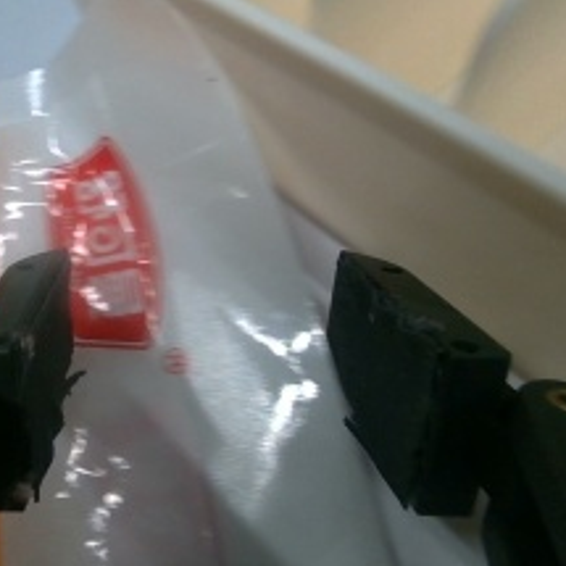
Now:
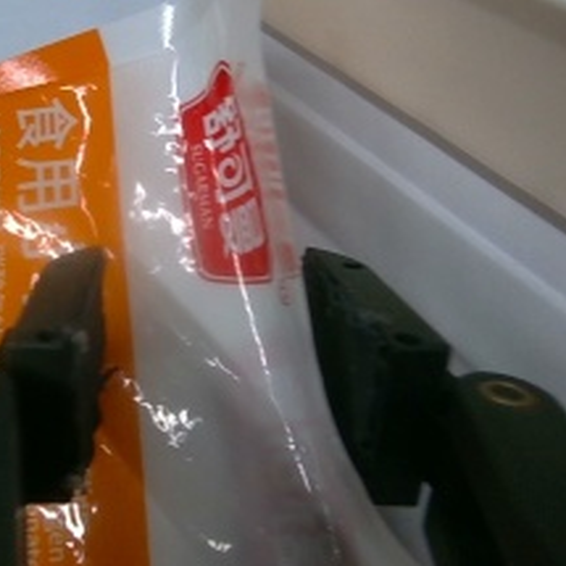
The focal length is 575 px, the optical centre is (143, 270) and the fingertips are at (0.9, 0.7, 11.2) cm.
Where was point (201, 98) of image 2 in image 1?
[74, 166]
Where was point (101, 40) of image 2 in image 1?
out of view
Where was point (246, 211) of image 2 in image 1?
[120, 279]
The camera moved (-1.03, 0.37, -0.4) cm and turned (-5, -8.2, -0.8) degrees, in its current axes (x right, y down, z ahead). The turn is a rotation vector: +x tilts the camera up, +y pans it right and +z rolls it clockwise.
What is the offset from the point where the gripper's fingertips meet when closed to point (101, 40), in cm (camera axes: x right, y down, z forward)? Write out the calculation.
Match in image 1: out of view, so can't triangulate
Depth by eye ≈ 13.3 cm
Right of the camera = (x − centre x) × depth / focal length = (101 − 143) × 13.3 / 575 = -1.0 cm
Down from the camera = (y − centre y) × depth / focal length = (40 − 270) × 13.3 / 575 = -5.3 cm
From the fingertips = (right, down, depth) − fingertips = (-1.0, -5.3, 13.3) − (0.9, 0.7, 11.2) = (-1.9, -6.0, 2.1) cm
Between the fingers? no
